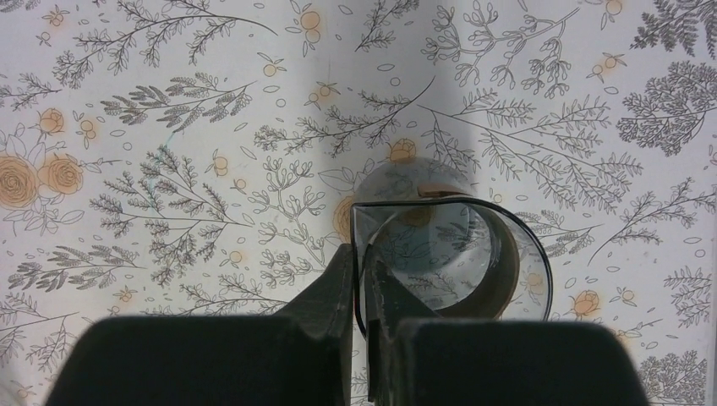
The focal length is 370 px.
[request] For this image, determine the depth of the spot at pixel (240, 305). (in centimeters) Roughly is fine.
[reply] ~28 cm
[request] What's the depth of the spot at pixel (340, 259) in this frame? (in centimeters) Roughly is fine.
[reply] ~12 cm
[request] Which is closest to the camera between the spot at pixel (51, 327) and the spot at pixel (313, 105)?
[reply] the spot at pixel (313, 105)
